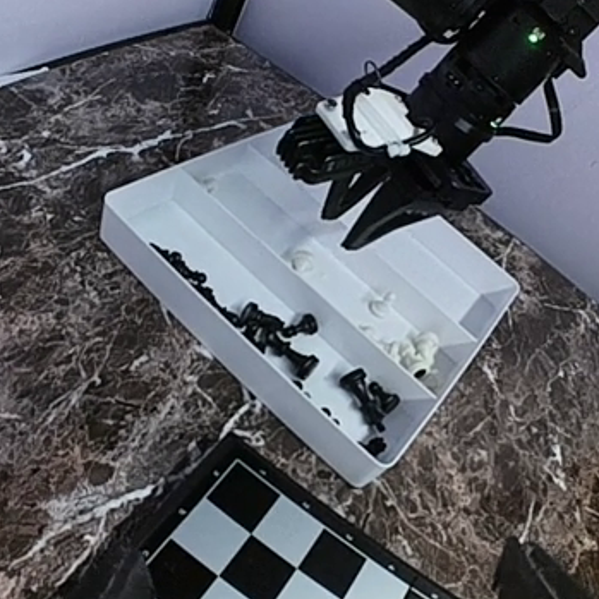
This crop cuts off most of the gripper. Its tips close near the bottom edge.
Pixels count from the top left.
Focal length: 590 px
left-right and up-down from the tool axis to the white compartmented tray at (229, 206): Left 7.3 cm; down 6.3 cm.
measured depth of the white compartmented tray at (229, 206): 48.6 cm.
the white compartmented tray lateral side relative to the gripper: Left.
